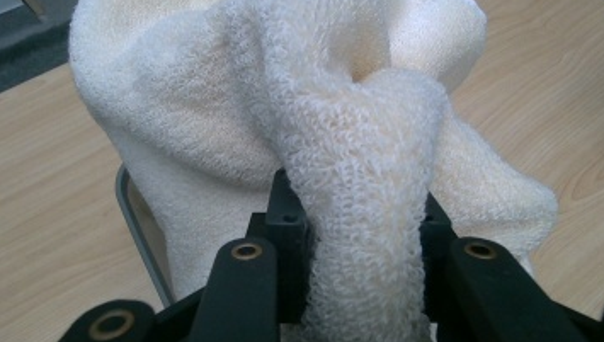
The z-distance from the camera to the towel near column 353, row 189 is 7 centimeters.
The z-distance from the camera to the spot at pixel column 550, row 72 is 44 centimeters.
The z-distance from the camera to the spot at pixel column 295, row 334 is 8 centimeters.
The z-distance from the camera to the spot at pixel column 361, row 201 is 7 centimeters.
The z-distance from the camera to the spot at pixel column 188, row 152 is 11 centimeters.
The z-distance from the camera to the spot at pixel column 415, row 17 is 15 centimeters.
